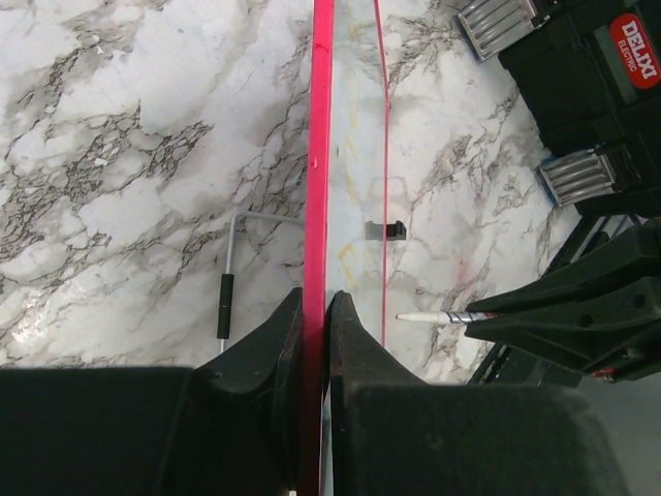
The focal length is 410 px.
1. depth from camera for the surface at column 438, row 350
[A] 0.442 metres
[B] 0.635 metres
A
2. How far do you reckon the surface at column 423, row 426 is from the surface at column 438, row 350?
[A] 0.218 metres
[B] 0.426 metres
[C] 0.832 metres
B
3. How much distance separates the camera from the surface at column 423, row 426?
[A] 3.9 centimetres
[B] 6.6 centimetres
A
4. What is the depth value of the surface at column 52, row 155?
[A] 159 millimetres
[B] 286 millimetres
B
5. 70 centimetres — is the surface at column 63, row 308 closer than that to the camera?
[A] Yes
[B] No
A
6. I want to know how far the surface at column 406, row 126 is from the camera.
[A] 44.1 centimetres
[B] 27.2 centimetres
A
